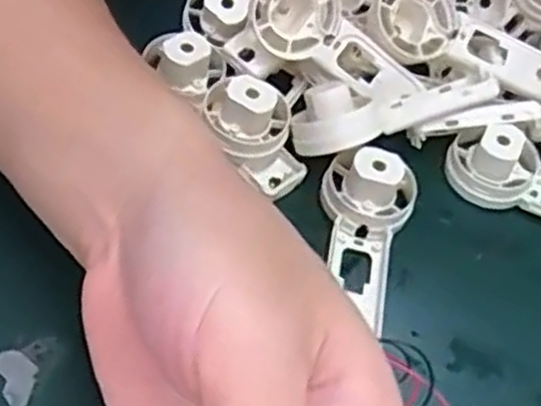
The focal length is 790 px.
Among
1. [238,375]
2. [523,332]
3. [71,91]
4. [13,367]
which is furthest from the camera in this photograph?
[523,332]

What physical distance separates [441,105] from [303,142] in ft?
0.233

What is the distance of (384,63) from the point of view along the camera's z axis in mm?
356

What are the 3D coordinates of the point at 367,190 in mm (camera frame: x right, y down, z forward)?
(40, -6, 329)

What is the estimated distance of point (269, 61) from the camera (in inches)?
13.83

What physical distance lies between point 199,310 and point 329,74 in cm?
20.1

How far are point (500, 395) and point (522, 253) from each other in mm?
67

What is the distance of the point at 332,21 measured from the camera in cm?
34.5

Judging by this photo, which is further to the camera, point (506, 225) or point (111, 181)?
point (506, 225)

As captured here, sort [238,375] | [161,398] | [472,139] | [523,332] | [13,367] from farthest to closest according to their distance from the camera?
1. [472,139]
2. [523,332]
3. [13,367]
4. [161,398]
5. [238,375]

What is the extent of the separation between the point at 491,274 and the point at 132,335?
0.598 ft

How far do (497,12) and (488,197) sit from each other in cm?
11.3

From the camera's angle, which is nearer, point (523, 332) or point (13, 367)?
point (13, 367)

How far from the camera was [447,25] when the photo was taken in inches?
14.15

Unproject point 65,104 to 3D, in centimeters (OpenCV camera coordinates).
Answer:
(-6.8, -3.3, 25.6)

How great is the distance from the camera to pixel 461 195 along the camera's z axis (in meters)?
0.357

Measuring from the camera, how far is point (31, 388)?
0.938 feet

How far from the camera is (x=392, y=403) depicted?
192mm

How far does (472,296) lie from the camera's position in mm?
332

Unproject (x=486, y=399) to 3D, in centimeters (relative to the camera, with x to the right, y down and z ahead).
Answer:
(8.3, 7.4, 31.0)

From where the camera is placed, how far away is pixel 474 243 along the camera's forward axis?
0.349 meters

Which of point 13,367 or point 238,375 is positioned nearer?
point 238,375

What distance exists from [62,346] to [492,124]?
20.5 cm
